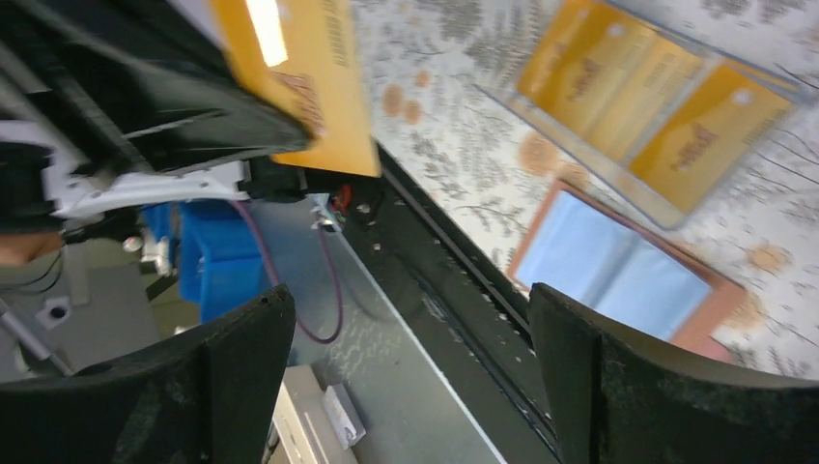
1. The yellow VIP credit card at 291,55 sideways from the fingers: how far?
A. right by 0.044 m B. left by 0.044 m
B. left by 0.044 m
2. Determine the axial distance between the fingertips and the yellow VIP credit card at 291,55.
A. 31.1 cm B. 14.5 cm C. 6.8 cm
C. 6.8 cm
